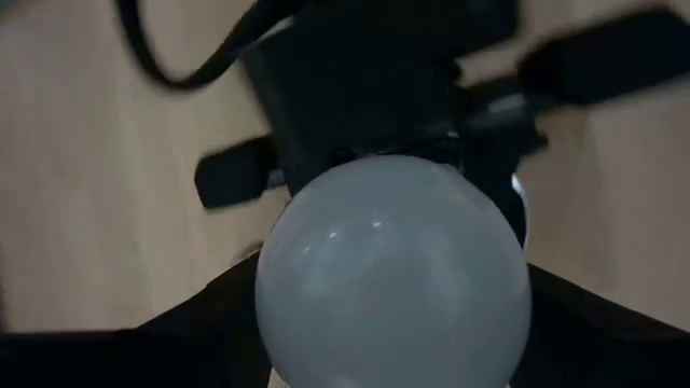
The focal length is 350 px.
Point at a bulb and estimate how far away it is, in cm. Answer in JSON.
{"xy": [394, 281], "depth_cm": 6.5}
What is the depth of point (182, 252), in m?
0.25
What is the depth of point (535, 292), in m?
0.08
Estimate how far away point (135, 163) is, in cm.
25.9
